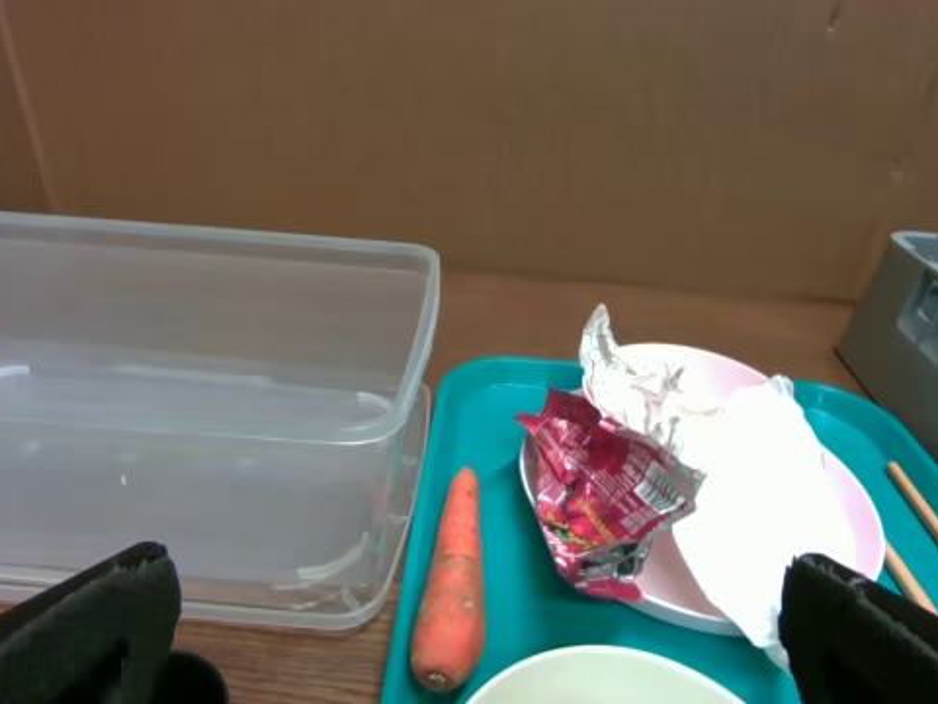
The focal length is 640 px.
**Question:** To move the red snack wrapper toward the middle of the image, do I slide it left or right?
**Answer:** Left

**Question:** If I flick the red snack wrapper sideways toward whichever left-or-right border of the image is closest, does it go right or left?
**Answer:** Right

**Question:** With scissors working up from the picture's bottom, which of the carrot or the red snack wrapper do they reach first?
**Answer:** The carrot

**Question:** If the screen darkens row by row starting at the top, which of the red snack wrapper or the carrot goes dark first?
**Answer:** The red snack wrapper

